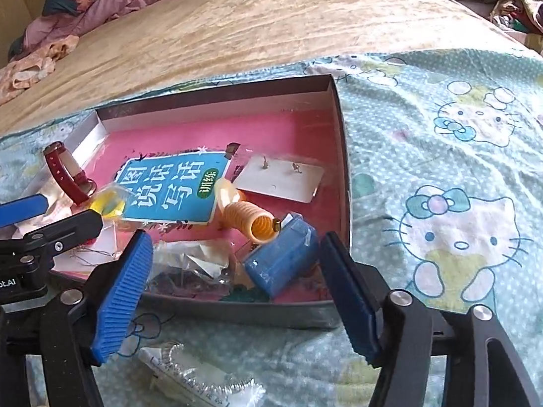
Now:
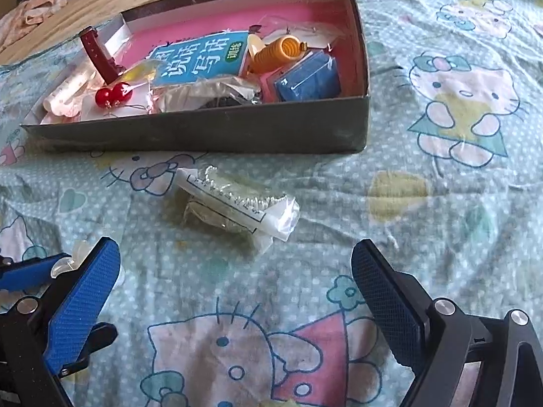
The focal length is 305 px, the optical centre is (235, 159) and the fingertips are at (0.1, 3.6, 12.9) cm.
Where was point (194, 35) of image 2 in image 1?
[168, 150]
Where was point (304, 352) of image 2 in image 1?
out of view
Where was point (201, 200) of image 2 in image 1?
[166, 382]
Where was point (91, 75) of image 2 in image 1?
[60, 194]
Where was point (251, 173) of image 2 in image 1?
[218, 348]
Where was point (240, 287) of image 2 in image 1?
out of view
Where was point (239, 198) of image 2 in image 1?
[203, 385]
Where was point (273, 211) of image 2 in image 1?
[236, 399]
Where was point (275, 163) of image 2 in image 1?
[244, 338]
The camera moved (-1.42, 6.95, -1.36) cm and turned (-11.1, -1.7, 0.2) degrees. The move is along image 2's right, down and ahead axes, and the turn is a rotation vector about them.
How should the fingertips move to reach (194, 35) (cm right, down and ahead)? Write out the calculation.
Same point in image 1: (168, 150)
Lens distortion: too large to triangulate
Estimated depth: about 31.9 cm
Right of the camera: about -4.6 cm
Down from the camera: about -13.9 cm
Offset = (right, down, depth) - fingertips = (-4.6, -13.9, 31.9) - (0.1, 3.6, 12.9) = (-4.7, -17.5, 19.0) cm
Between the fingers? no
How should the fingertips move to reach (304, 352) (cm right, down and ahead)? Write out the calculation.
Same point in image 1: out of view, so can't triangulate
Estimated depth: about 11.7 cm
Right of the camera: about 3.2 cm
Down from the camera: about 8.9 cm
Offset = (right, down, depth) - fingertips = (3.2, 8.9, 11.7) - (0.1, 3.6, 12.9) = (3.1, 5.3, -1.2) cm
Between the fingers? no
